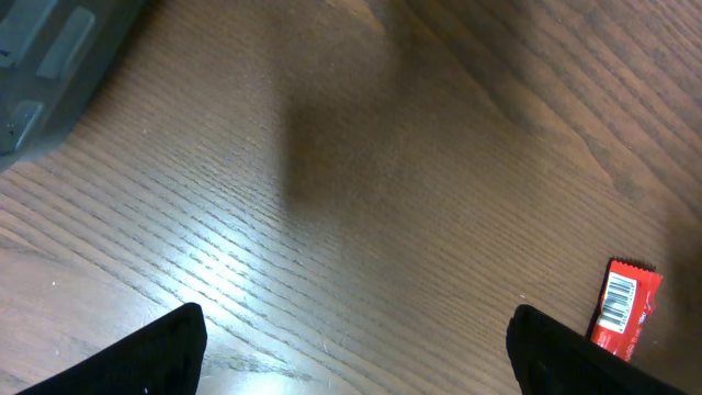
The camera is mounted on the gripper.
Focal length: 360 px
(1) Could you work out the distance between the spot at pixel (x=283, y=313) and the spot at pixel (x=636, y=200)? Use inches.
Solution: 8.7 in
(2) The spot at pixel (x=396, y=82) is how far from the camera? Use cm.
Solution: 18.9 cm
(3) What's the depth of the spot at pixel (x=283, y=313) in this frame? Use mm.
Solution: 197 mm
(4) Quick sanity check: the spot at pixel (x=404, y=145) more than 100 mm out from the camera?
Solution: yes
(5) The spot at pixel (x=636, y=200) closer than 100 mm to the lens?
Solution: no
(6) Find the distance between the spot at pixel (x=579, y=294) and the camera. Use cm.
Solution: 21.8 cm
